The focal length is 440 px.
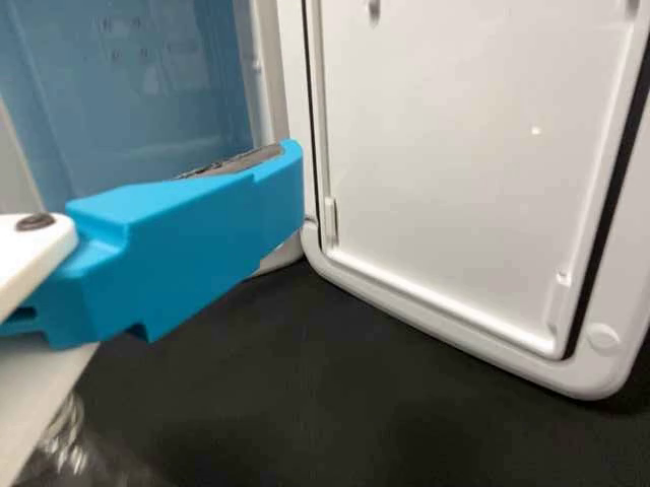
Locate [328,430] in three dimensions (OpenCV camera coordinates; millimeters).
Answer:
(5, 120, 286)

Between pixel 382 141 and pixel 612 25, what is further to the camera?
pixel 382 141

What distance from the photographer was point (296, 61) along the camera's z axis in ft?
1.111

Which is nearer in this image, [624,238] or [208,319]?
[624,238]

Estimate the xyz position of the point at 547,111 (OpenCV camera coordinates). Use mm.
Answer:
(115, -68, 227)

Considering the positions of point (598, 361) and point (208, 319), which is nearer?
point (598, 361)

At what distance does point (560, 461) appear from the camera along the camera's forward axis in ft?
0.849

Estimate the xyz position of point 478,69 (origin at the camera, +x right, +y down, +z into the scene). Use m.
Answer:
(0.087, -0.096, 0.245)

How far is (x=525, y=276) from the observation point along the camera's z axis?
272 mm

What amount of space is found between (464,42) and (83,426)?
0.337 m

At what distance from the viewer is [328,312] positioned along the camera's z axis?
1.258 ft

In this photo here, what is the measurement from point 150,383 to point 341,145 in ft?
0.755

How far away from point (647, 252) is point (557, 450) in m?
0.129

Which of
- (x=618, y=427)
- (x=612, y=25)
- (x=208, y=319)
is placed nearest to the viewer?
(x=612, y=25)

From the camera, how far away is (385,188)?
0.327 m

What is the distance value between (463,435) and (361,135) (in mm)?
213

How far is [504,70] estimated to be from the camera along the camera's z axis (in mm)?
235

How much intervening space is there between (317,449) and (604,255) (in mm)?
198

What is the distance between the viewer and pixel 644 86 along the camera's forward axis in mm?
194

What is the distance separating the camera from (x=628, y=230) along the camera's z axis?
0.221 metres

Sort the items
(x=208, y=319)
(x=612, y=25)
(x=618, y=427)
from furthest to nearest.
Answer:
(x=208, y=319)
(x=618, y=427)
(x=612, y=25)

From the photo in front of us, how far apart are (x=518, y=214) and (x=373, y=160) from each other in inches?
4.32

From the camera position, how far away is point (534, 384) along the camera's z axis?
1.004 feet
